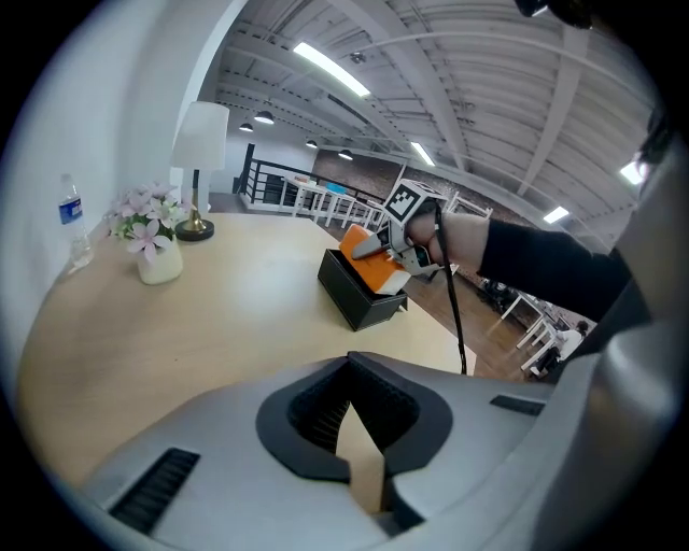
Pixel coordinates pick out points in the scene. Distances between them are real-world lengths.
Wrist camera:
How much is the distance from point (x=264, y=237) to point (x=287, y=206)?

roughly 3.309 metres

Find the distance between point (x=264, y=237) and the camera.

roughly 0.554 metres

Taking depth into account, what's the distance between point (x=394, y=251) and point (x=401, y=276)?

roughly 0.064 metres

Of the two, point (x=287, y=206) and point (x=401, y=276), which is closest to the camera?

point (x=401, y=276)

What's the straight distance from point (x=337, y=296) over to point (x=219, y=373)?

roughly 0.282 metres

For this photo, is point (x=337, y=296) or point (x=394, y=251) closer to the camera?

point (x=394, y=251)

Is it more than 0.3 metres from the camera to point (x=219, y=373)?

no

